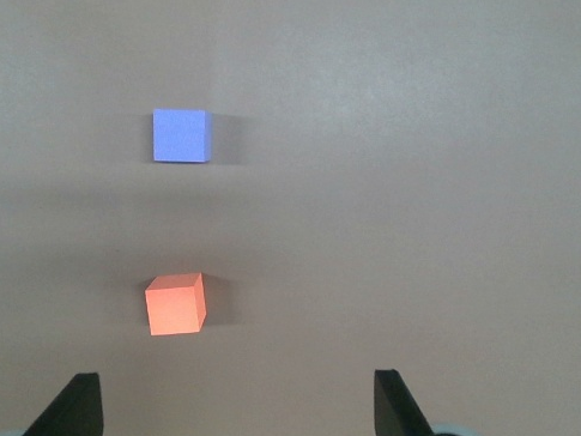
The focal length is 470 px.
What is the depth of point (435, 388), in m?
0.656
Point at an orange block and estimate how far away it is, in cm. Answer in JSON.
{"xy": [175, 304], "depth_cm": 57.8}
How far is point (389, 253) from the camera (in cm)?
62.3
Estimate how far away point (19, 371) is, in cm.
66.1
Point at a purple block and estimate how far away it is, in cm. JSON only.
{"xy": [180, 135], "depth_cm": 54.0}
